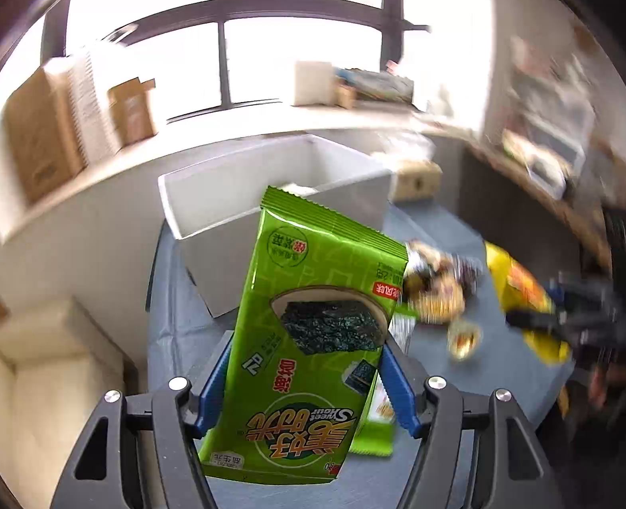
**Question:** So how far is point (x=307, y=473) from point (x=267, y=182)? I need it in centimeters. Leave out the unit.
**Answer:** 44.1

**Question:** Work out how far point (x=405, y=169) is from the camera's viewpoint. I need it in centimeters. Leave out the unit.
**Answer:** 45.5

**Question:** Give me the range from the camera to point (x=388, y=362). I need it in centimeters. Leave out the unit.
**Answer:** 9.1

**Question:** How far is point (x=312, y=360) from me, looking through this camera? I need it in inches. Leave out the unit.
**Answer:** 3.5

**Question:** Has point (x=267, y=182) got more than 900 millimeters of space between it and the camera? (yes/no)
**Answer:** No

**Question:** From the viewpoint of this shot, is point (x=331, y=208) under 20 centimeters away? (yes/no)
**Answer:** No

